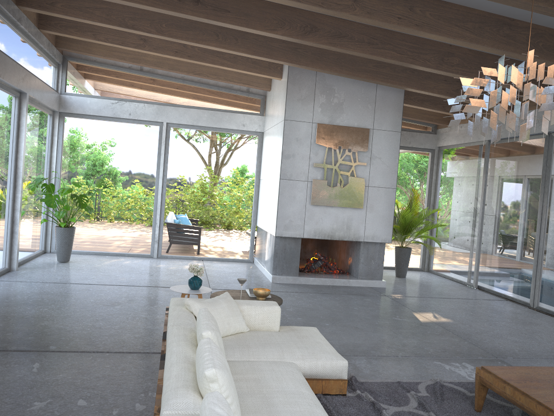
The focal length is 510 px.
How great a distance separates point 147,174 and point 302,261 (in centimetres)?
355

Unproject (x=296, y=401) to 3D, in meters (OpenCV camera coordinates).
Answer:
(0.11, 1.13, 2.95)

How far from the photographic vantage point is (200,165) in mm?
10155

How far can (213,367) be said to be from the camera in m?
2.40

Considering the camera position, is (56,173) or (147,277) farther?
(56,173)

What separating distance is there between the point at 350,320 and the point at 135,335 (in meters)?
2.61

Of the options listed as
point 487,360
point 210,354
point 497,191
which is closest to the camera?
point 210,354

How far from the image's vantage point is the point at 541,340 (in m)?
5.98

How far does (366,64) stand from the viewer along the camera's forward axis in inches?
308

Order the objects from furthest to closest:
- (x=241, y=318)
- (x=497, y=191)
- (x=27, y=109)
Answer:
(x=497, y=191)
(x=27, y=109)
(x=241, y=318)

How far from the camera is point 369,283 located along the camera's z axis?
866 cm

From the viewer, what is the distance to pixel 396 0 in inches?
213

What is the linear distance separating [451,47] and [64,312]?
5892 mm

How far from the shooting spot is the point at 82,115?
31.7 ft

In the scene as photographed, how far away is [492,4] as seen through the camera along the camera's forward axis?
5.42m

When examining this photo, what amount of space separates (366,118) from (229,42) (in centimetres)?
262

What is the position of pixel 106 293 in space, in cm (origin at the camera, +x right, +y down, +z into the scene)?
(-224, 112, 666)

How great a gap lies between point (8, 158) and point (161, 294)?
3054mm

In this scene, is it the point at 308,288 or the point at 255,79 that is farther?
the point at 255,79

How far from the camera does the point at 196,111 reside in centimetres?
1002

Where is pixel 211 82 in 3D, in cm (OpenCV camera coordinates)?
(-131, -251, 1012)

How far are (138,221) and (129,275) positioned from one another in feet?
7.20
